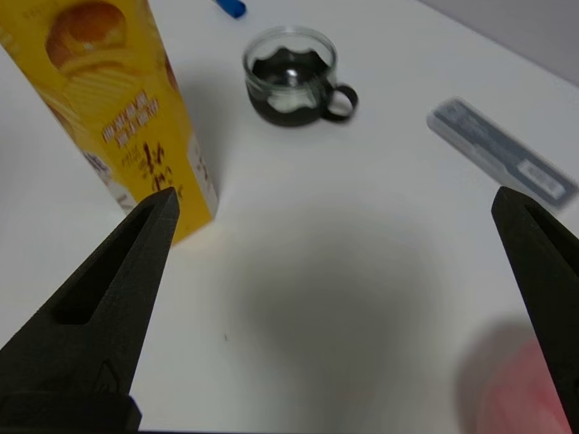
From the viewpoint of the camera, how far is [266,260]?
0.297 m

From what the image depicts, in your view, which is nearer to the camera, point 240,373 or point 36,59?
point 36,59

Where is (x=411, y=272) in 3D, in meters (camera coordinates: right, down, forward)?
(0.087, 0.040, 0.289)

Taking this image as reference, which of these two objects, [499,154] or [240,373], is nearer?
[240,373]

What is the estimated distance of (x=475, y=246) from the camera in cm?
29.8

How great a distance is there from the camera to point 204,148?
13.89 inches

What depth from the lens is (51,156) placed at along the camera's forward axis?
0.351 m

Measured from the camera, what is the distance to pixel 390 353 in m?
0.260

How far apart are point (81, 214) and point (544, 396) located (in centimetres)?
32.0

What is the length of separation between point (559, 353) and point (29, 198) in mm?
363

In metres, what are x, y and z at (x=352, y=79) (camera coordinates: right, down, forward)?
(0.061, -0.134, 0.395)

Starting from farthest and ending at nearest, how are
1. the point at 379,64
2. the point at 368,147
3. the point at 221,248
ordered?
the point at 379,64 → the point at 368,147 → the point at 221,248

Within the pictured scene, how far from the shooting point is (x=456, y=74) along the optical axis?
0.396 meters

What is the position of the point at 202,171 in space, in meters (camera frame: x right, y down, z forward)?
(-0.057, -0.030, 0.272)

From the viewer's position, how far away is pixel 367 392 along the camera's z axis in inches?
9.77

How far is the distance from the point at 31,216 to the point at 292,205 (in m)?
0.203

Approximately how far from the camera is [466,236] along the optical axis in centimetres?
30.3

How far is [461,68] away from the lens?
40.1cm

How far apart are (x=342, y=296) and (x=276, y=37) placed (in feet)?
0.743

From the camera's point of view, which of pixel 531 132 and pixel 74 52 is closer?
pixel 74 52

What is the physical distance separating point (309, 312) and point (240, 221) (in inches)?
3.48

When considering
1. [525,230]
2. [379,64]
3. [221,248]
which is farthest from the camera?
[379,64]

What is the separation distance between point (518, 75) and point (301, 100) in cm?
22.9
